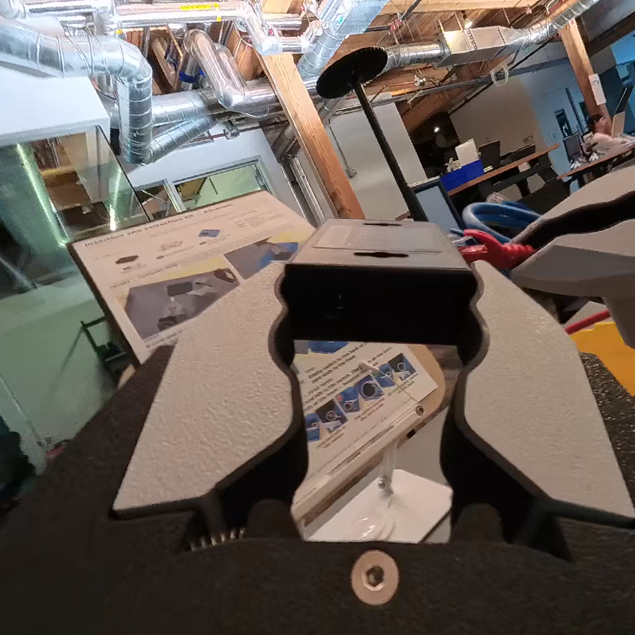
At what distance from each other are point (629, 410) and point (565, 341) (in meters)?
0.02

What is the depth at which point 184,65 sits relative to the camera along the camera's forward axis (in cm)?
344.9

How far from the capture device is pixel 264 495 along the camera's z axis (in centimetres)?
7.4

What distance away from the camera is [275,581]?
52 mm

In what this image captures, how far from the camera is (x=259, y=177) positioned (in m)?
4.55

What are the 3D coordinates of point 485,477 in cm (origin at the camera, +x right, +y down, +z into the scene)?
(2.9, 2.7, 6.6)

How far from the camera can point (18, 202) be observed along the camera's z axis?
434.2 centimetres

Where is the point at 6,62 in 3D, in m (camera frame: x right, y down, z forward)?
(-1.659, -1.410, 2.452)

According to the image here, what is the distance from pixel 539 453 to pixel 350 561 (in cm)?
3.6

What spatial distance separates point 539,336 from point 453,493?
0.52 m

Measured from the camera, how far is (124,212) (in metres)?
3.93

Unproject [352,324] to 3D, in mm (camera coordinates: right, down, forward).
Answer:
(12, 2, 121)

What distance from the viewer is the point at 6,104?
8.044 feet

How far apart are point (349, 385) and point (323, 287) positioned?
398mm

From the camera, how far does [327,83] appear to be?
6.684ft

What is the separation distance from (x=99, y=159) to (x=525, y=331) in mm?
3525

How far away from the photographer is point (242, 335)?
97mm
